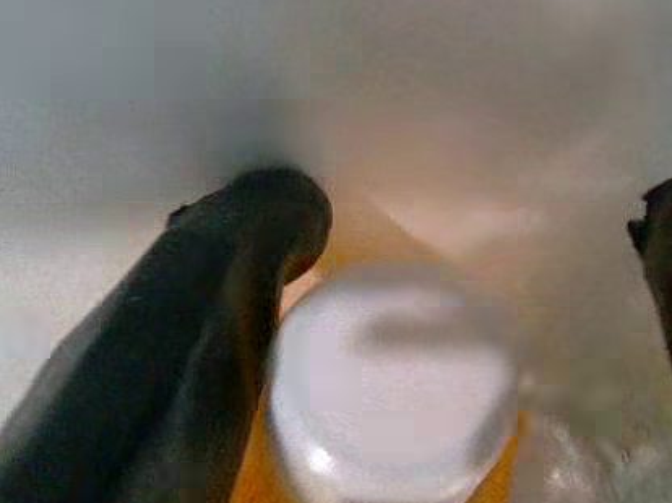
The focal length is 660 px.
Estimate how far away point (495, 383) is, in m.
0.081
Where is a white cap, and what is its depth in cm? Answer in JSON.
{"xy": [393, 380], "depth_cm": 7.7}
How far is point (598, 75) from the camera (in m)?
0.092
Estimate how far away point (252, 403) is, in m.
0.075
